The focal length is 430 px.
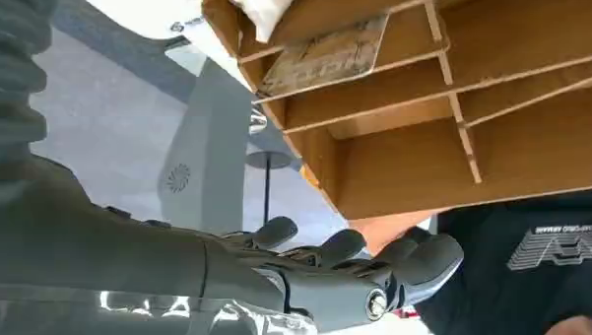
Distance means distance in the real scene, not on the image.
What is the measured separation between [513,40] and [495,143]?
0.082m

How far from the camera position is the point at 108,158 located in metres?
2.624

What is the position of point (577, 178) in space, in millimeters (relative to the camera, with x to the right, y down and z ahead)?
(162, 7, 231)

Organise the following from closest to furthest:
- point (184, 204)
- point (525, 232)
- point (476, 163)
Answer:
point (476, 163) < point (525, 232) < point (184, 204)

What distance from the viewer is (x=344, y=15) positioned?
0.192 meters

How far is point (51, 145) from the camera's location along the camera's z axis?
245.4 centimetres

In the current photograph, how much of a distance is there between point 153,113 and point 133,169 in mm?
840

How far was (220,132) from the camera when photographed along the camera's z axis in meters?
1.408

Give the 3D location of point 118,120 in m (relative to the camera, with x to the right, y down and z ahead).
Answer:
(-0.869, -0.233, 2.166)

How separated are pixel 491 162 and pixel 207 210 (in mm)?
1128

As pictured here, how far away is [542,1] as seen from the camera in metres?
0.197

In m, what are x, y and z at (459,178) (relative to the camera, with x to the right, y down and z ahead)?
(0.104, 0.007, 0.265)

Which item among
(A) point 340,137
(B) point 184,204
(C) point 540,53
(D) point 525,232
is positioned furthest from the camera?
(B) point 184,204

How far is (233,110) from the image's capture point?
1481 mm

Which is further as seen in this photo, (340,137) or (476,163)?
(340,137)

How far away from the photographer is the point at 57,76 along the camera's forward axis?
5.868 feet

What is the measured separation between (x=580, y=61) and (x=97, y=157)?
2767 mm

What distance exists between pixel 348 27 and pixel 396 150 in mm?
122

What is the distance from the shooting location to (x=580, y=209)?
0.771 m

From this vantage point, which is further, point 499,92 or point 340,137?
point 340,137

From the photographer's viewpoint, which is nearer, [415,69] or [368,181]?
[415,69]

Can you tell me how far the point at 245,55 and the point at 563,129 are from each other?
0.632ft

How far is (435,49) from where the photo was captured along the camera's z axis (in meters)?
0.191
